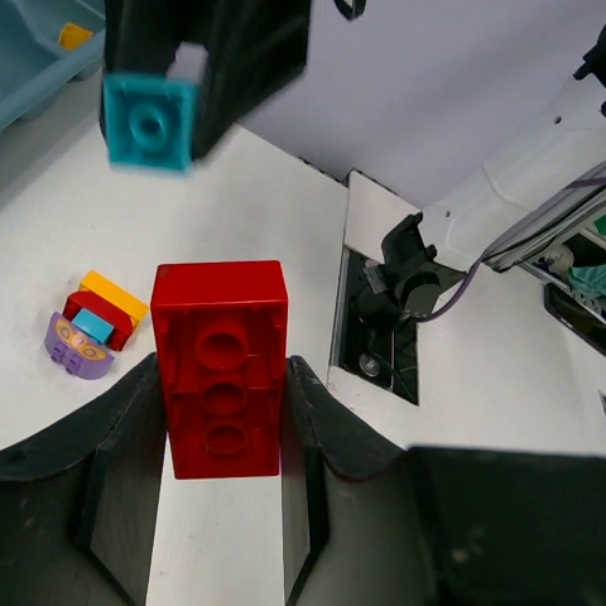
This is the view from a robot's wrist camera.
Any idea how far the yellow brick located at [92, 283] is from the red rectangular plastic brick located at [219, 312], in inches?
approximately 13.9 in
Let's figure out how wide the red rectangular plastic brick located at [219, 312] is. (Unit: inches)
approximately 1.2 in
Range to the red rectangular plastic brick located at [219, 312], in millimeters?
approximately 112 mm
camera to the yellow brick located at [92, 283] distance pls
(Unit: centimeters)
approximately 44.1 cm
